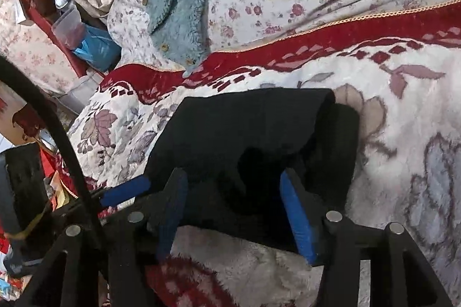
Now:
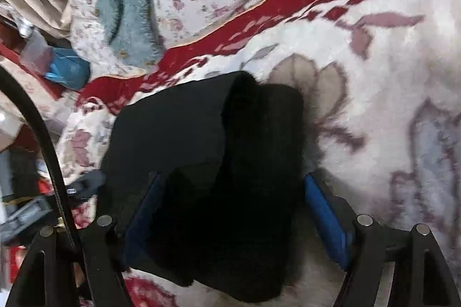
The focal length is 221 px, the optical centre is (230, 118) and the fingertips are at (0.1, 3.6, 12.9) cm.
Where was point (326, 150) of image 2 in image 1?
[370, 156]
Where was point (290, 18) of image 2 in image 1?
[341, 52]
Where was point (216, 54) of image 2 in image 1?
[269, 68]
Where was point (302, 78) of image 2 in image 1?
[353, 104]
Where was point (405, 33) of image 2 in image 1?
[430, 84]
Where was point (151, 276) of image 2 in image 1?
[188, 255]
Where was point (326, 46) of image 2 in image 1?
[372, 83]
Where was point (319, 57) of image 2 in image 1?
[366, 91]
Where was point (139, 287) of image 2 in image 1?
[169, 266]
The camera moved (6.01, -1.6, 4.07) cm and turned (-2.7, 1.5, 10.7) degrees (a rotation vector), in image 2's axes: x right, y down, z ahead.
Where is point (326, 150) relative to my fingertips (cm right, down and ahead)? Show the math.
Match in image 1: (370, 156)
Lens distortion: too large to triangulate
Depth ≈ 12.0 cm
Right of the camera ≈ 5.6 cm
Down from the camera ≈ 1.9 cm
Offset = (right, down, depth) − fingertips = (5.6, 1.9, 12.0) − (0.1, 3.6, 12.9) = (5.5, -1.7, -0.9) cm
If I closed now, would that point be between the fingertips? no
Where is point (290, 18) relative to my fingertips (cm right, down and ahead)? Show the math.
Match in image 1: (341, 52)
Lens distortion: too large to triangulate
Depth ≈ 24.1 cm
Right of the camera ≈ 7.2 cm
Down from the camera ≈ -12.2 cm
Offset = (right, down, depth) − fingertips = (7.2, -12.2, 24.1) − (0.1, 3.6, 12.9) = (7.1, -15.8, 11.2) cm
If I closed now, would that point be between the fingertips? no
